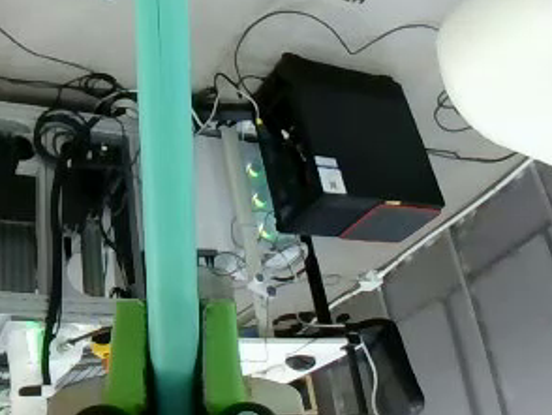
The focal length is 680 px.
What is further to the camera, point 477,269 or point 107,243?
point 477,269

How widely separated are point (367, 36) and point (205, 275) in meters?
0.877

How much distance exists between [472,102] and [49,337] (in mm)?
1350

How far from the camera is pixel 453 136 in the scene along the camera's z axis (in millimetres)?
2661

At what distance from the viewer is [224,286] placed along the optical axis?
6.923 ft

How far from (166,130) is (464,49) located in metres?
0.314

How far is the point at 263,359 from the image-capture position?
1.893m

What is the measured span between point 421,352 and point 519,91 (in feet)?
11.100

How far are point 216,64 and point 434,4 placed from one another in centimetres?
68.0

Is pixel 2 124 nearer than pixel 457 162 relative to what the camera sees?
Yes

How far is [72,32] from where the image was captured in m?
1.755

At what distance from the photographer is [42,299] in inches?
62.28

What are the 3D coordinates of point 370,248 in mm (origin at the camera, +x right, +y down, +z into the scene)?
(489, 213, 3476)

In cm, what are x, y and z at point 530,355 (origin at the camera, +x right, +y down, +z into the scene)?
(121.1, 70.3, 303.2)

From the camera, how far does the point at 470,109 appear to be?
0.406 meters

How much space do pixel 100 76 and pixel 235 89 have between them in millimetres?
424

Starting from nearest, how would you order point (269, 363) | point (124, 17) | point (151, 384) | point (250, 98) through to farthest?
point (151, 384), point (124, 17), point (269, 363), point (250, 98)

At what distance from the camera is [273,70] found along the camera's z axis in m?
2.046

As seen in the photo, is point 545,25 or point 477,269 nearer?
point 545,25

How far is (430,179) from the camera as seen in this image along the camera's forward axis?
2.082m

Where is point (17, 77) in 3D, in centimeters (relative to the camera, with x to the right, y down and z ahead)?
(-74.9, -37.6, 186.5)

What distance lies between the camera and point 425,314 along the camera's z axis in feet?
11.785

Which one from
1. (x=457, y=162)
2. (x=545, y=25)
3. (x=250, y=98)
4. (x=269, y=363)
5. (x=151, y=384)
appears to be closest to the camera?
(x=151, y=384)
